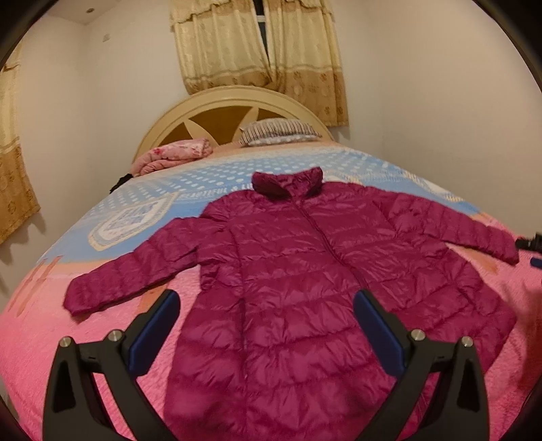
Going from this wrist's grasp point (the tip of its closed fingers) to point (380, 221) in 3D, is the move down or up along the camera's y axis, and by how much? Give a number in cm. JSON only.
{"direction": "up", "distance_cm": 5.4}

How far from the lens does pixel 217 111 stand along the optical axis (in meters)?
1.510

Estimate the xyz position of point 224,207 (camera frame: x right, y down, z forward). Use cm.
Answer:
(-9.4, -5.4, 46.6)

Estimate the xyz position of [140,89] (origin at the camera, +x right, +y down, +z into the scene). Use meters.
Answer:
(-1.150, -1.300, 1.323)

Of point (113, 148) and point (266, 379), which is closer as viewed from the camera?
point (266, 379)

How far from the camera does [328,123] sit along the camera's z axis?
1.632 m

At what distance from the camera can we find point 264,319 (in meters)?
0.212

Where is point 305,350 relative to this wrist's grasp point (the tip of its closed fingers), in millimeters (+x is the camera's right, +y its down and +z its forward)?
(38, 78, 41)

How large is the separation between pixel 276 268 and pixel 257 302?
0.200ft

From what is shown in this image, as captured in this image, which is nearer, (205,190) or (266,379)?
(266,379)

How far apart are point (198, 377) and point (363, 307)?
0.531ft

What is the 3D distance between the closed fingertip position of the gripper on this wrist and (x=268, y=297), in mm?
115

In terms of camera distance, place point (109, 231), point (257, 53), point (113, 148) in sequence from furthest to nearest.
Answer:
point (113, 148), point (257, 53), point (109, 231)

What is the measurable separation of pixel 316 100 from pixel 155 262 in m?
1.829

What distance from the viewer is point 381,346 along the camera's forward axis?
0.232 ft

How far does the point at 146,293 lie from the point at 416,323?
376 millimetres

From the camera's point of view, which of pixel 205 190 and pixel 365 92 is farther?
pixel 365 92

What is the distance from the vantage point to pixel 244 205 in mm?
470

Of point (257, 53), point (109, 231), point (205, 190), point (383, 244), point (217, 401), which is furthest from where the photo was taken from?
point (257, 53)

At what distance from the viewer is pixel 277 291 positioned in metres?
0.241

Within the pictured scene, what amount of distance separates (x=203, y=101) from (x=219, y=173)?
108.8 cm

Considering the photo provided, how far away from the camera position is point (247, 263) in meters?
0.298

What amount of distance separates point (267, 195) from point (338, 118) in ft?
5.253

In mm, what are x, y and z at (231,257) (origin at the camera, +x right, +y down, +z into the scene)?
(-51, 40, 309)

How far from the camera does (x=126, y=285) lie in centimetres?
28.9

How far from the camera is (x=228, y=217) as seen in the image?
1.446ft

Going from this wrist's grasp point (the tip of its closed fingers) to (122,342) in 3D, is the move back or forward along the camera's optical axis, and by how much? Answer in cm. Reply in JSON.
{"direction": "back", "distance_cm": 7.1}
